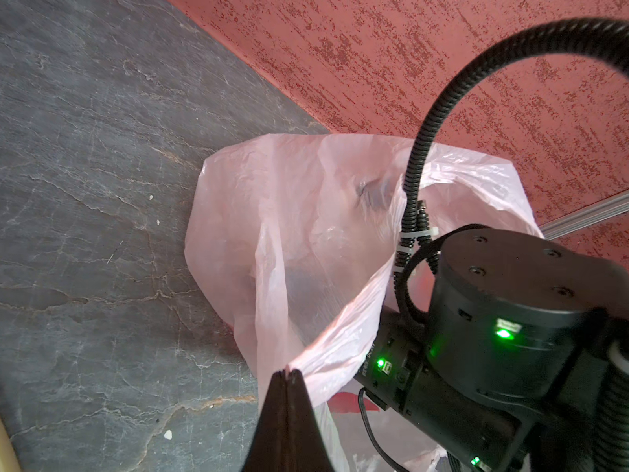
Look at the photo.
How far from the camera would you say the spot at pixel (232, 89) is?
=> 44.6 cm
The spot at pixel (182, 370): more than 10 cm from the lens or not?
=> yes
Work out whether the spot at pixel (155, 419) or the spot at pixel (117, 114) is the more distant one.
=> the spot at pixel (117, 114)
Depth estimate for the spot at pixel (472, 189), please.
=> 20.5 cm
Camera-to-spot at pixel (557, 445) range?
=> 13.3 cm
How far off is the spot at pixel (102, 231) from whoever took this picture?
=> 22.8 cm
